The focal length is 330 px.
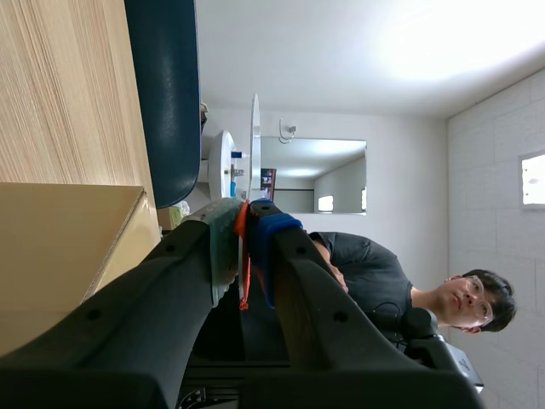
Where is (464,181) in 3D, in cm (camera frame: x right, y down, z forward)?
(146.2, -16.9, 258.6)

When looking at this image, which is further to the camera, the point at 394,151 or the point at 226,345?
the point at 394,151

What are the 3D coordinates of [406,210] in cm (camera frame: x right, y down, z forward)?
(107.8, 6.9, 278.1)

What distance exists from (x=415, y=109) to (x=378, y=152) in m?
0.432

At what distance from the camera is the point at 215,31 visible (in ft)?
5.598

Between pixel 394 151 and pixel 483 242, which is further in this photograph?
pixel 394 151

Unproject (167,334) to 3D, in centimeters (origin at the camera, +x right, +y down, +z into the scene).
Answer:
(-2.6, 3.1, 7.7)

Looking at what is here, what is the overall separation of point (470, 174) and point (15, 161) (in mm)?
2830

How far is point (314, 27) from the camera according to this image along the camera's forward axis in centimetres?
163.7

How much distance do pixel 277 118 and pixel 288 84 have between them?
19.29 inches

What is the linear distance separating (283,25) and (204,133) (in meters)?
1.282

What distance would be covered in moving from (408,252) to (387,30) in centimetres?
179.5

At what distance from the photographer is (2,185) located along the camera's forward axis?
206 mm

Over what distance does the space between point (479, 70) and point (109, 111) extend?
2232 mm

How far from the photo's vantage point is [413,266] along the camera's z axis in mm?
2772

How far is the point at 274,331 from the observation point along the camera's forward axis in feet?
3.040

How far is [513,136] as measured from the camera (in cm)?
212.3

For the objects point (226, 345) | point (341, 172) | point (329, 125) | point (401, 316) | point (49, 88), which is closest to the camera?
point (49, 88)

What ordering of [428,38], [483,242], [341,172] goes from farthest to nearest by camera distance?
[341,172], [483,242], [428,38]

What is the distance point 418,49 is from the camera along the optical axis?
179.5 cm

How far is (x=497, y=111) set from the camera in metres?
2.258

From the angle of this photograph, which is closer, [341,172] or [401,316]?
[401,316]

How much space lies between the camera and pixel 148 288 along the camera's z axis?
70mm
